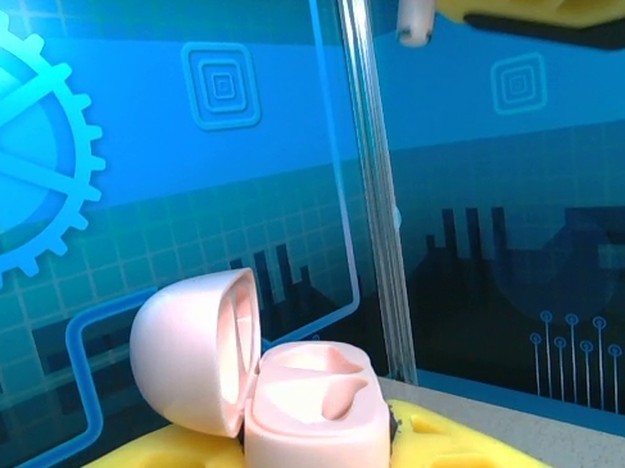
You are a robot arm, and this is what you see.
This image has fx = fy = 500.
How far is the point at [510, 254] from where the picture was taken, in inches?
30.2 in

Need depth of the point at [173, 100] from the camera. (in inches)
25.3 in

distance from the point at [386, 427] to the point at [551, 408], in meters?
0.806 m

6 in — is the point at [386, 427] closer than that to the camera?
Yes

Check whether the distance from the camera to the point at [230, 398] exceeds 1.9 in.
Yes

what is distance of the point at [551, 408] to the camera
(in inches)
29.5 in

